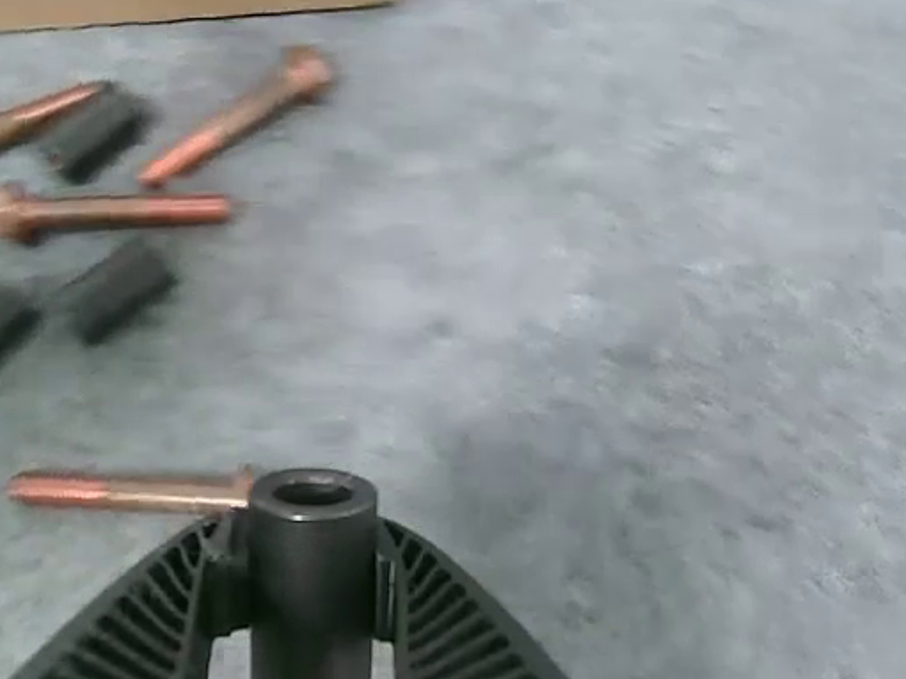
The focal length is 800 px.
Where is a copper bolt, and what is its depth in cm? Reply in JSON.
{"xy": [304, 75], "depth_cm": 27.0}
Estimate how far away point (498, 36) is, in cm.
29.4
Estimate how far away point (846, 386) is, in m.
0.248
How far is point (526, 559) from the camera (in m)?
0.227
